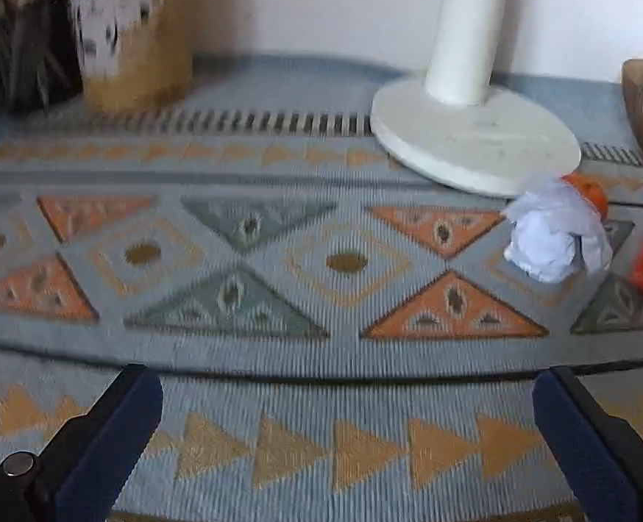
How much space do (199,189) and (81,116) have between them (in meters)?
0.15

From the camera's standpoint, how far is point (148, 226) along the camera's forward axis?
0.22 meters

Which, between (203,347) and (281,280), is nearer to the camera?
(203,347)

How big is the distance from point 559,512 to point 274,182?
0.703 ft

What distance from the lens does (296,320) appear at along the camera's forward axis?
7.26 inches

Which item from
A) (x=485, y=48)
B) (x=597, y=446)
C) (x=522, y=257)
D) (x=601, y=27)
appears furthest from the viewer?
(x=601, y=27)

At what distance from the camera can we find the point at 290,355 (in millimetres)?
172

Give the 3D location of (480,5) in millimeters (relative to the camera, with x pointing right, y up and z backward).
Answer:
(106, 172, -257)

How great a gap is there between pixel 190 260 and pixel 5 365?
0.330 feet

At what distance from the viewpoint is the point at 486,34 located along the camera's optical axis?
27.4 cm

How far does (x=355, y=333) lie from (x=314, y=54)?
276mm

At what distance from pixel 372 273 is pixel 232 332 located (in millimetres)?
69

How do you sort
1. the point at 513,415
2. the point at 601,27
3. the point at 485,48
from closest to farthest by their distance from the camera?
the point at 513,415 → the point at 485,48 → the point at 601,27

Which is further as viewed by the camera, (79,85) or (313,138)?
(79,85)

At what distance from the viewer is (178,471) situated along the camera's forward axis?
13.5 centimetres

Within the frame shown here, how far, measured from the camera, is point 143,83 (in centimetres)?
29.3

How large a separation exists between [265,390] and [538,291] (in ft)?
0.44

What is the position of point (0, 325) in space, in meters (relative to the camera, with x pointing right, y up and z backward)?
(-0.149, -0.031, -0.169)

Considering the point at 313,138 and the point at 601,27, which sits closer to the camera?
the point at 313,138

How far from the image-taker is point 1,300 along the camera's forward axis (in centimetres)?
18.0

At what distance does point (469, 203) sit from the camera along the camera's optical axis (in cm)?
24.6

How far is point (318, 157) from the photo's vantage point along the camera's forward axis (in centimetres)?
27.3

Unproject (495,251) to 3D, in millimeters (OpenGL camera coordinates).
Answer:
(88, 4, -218)
